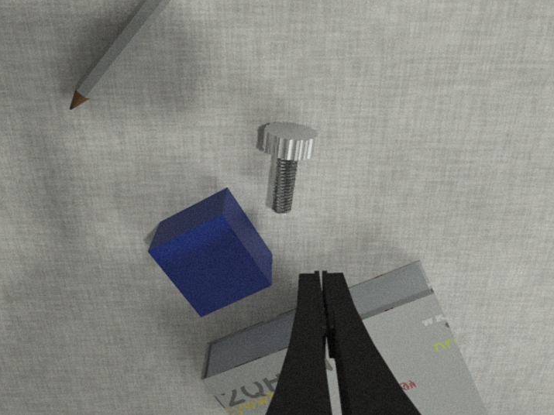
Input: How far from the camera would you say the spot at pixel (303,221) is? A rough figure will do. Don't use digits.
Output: Twenty-five centimetres
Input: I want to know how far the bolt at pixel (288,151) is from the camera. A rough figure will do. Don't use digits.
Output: Twenty-one centimetres
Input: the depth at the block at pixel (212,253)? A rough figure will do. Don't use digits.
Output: Twenty-three centimetres
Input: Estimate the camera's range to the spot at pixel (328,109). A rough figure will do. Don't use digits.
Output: Twenty-three centimetres
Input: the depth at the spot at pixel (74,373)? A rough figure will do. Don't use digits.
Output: Thirty-one centimetres
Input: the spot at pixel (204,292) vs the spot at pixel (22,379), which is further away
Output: The spot at pixel (22,379)
